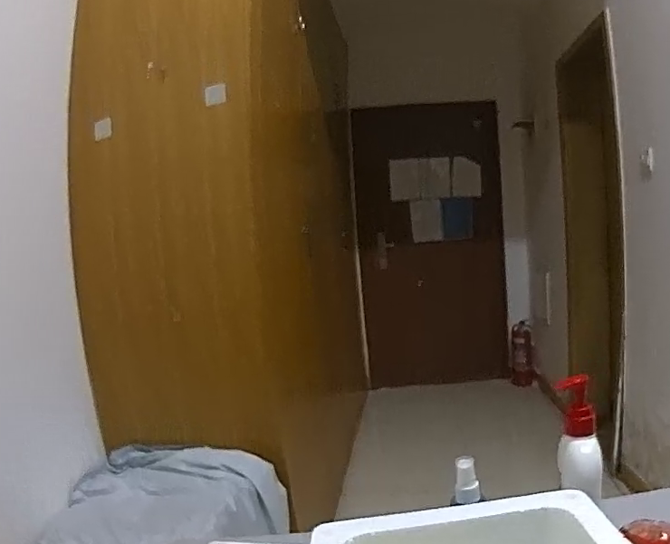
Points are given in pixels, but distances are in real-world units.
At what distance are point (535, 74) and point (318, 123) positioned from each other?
1.54 metres

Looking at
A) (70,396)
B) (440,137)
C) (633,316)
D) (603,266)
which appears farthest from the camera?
(440,137)

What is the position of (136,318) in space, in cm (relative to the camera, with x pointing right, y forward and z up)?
(-57.9, 154.7, -10.7)

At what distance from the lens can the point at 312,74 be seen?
8.183 ft

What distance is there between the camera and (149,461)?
148.8cm

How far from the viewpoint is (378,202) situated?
3962 mm

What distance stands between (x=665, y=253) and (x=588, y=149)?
47.06 inches

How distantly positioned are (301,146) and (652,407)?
168.3cm

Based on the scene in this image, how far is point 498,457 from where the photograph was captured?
2504 mm

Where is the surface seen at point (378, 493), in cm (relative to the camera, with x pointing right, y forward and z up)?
(16.9, 229.5, -96.1)

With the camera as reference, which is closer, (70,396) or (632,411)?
(70,396)

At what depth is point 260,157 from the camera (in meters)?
1.58

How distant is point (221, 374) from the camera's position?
4.991ft

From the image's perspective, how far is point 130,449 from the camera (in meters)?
1.55

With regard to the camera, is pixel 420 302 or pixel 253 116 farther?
pixel 420 302

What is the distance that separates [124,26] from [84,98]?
0.24m

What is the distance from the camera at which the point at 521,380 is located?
3639 mm

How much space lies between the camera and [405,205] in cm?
393.7

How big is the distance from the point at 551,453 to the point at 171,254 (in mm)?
2003

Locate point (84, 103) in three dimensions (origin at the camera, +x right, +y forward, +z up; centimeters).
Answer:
(-77.9, 153.8, 53.9)

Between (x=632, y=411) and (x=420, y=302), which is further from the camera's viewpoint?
(x=420, y=302)

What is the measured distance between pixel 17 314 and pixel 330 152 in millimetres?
2016

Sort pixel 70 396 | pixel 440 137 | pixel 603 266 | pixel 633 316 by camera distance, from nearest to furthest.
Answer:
pixel 70 396, pixel 633 316, pixel 603 266, pixel 440 137
